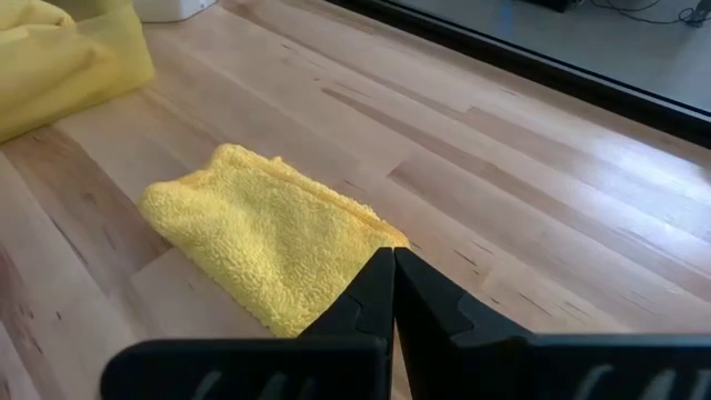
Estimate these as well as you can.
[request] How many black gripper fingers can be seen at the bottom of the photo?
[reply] There are two black gripper fingers.
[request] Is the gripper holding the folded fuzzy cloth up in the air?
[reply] No, the cloth is lying on the wooden surface.
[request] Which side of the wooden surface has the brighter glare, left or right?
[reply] The right side
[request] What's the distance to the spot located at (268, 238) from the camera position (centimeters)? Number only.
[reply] 21.9
